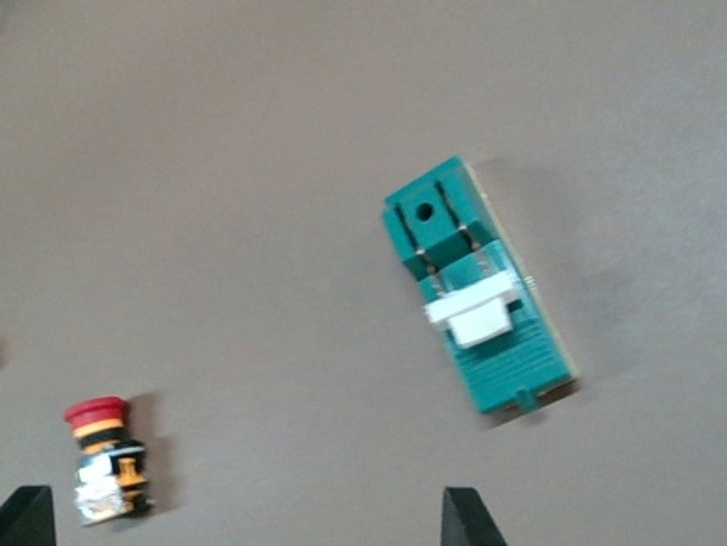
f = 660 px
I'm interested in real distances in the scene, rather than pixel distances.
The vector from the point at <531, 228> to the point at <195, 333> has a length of 21.2 cm.
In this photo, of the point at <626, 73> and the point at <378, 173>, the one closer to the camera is the point at <626, 73>.
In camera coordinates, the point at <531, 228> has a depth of 32.7 cm.
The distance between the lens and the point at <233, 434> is 38.0 cm.
